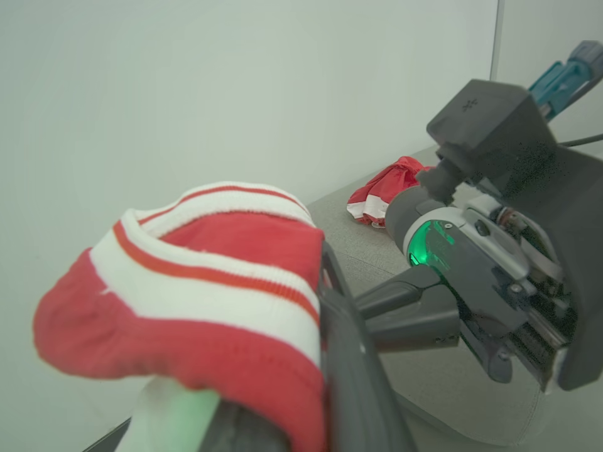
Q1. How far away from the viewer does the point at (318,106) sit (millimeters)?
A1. Approximately 761 millimeters.

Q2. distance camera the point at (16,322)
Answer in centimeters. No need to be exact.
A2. Estimated at 43 centimeters.

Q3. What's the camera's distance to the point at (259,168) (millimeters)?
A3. The camera is 685 millimeters from the point at (259,168).

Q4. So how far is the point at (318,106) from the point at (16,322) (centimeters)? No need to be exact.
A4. Somewhere around 72 centimeters.

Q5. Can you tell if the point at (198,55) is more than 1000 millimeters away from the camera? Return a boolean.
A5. False

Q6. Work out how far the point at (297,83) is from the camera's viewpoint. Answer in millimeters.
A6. Around 697 millimeters.

